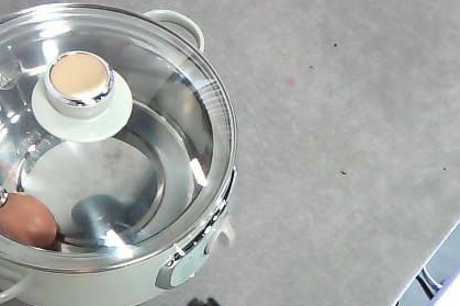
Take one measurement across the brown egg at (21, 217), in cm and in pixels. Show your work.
Physical size ≈ 5.1 cm
Opposite edges: (2, 206), (57, 237)
Size in the image = sqrt((57 - 2)^2 + (237 - 206)^2) = 63 px
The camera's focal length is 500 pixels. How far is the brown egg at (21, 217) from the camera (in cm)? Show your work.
Distance from the camera = focal length * physical size / size in the image = 500 * 5.1 / 63 = 40.5 cm
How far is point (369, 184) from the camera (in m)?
0.557
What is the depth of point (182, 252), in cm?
38.1
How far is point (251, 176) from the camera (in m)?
0.543
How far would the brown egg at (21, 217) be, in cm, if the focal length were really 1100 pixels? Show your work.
Distance from the camera = focal length * physical size / size in the image = 1100 * 5.1 / 63 = 89.0 cm
